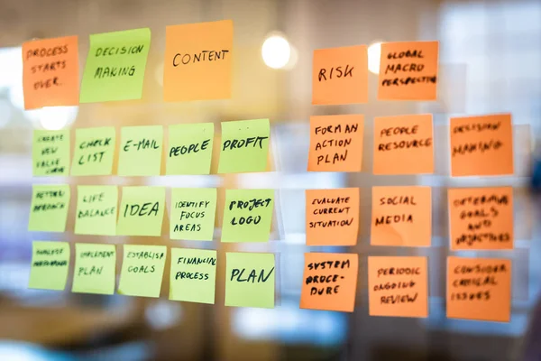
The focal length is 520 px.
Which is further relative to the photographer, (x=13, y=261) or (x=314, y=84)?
(x=13, y=261)

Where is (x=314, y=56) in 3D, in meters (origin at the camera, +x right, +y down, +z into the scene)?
(0.08, -0.21, 0.89)

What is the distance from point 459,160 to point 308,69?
0.29 meters

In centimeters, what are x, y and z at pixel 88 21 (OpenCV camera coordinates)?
(-36, -32, 102)

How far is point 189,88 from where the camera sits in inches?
37.3

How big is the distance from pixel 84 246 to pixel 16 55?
428 mm

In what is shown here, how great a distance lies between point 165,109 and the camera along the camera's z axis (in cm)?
98

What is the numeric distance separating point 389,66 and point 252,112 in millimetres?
245

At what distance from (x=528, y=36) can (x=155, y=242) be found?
0.72 m

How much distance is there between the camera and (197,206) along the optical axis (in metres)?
0.94

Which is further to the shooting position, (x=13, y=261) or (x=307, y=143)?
(x=13, y=261)

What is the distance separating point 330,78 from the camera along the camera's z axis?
0.88 metres

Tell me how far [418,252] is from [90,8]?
776mm

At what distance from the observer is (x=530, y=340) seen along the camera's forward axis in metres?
0.77

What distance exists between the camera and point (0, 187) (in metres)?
1.10

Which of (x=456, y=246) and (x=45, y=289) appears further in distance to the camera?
(x=45, y=289)

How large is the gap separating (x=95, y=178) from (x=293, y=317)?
1.52 ft

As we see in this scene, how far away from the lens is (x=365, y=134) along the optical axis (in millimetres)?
863

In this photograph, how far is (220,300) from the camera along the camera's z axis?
932 millimetres

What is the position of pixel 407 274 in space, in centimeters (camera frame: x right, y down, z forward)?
(22, 15, 84)

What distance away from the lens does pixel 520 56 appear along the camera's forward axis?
32.0 inches
